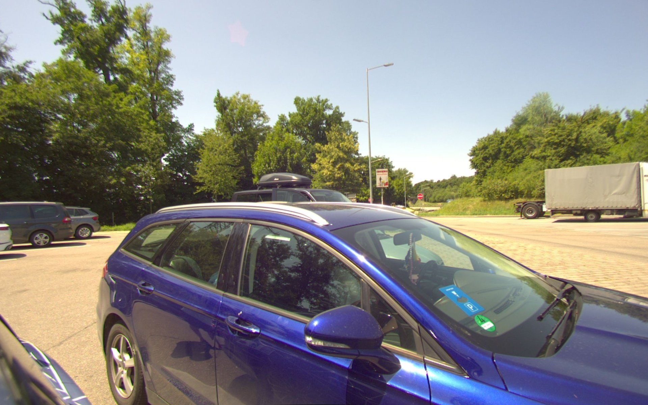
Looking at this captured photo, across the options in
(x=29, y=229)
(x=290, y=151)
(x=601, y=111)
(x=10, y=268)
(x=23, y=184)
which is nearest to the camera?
(x=10, y=268)

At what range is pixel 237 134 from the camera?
47.5 metres

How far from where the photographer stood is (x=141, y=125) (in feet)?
105

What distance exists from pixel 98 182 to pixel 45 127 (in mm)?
5362

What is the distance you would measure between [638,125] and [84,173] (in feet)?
174

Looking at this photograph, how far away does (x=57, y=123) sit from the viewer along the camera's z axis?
23.8 m

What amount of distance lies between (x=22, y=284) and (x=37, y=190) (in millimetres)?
19362

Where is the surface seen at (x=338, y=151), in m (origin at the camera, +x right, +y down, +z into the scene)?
(1.41, -3.53, 24.26)

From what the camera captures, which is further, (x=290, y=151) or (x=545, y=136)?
(x=545, y=136)

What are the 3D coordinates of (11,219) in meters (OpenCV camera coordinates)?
(-11.10, 0.64, 12.15)

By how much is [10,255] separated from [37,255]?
1.02 metres

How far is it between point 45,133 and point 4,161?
548 cm

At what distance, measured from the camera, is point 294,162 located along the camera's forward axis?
1375 inches

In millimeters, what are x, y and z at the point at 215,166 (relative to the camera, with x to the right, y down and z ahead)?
(-9925, -3238, 32339)

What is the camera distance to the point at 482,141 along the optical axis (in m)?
46.9

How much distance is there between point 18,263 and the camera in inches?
365

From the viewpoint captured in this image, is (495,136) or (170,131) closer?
(170,131)

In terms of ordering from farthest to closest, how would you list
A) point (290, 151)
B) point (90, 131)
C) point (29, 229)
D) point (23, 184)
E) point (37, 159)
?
point (290, 151) > point (90, 131) > point (37, 159) > point (23, 184) > point (29, 229)

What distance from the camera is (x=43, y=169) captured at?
23589 millimetres

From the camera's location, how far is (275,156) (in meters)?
35.4

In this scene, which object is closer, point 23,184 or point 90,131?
point 23,184

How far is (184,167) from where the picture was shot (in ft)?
121

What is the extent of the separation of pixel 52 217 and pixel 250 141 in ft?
136
